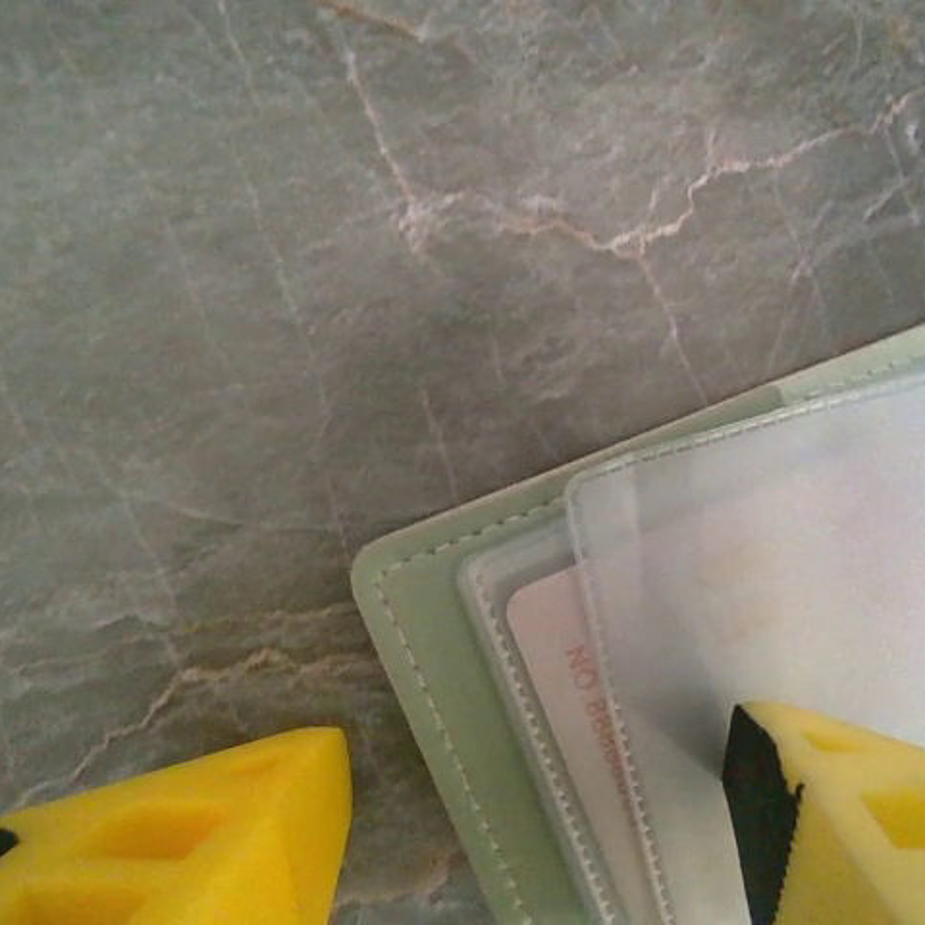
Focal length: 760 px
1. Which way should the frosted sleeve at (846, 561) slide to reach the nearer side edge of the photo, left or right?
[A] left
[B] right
B
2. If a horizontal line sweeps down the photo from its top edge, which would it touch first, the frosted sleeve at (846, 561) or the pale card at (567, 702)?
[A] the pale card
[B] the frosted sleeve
B
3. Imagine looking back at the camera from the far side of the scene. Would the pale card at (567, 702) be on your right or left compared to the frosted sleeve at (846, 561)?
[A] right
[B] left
A
